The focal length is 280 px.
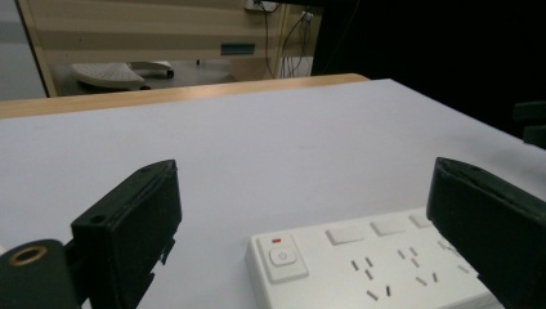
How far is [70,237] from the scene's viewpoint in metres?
0.21

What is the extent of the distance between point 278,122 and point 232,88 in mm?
169

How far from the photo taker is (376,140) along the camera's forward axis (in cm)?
42.6

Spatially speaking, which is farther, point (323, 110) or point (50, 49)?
point (50, 49)

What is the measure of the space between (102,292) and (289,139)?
33.6 centimetres

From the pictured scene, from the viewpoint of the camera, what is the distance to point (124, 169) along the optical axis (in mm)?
289

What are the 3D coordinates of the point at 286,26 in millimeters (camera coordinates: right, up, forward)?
(75, 729, 1582)

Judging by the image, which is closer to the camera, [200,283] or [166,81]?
[200,283]

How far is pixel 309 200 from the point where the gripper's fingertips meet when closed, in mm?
187

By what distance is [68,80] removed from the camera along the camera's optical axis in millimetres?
1661

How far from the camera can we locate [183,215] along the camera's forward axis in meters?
0.25

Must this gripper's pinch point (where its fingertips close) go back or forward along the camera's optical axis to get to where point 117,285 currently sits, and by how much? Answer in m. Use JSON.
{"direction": "back", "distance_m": 0.052}

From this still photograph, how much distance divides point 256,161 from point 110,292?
27.6cm

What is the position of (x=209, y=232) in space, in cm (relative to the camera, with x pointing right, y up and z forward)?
(-5.5, -6.7, 24.1)

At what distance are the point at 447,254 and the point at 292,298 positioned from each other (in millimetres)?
139

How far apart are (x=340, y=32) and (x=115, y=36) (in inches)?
43.09

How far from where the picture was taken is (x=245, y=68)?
1.95 m

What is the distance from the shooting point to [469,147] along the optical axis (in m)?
0.46

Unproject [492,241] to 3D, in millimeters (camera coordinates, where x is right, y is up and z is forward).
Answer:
(55, -22, 70)

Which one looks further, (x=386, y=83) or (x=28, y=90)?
(x=28, y=90)

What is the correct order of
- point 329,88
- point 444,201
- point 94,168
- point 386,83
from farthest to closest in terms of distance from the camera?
point 386,83
point 329,88
point 94,168
point 444,201

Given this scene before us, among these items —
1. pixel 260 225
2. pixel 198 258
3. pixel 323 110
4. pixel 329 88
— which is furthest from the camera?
pixel 329 88

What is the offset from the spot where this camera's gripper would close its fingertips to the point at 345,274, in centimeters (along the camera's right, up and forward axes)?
(4.2, -7.8, 8.4)

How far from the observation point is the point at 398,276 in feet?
0.67

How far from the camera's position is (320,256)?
207 mm

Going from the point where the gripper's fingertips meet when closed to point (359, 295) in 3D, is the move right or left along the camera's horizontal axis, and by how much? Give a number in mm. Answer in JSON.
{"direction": "right", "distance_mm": 48}

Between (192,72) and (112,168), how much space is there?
1965 mm
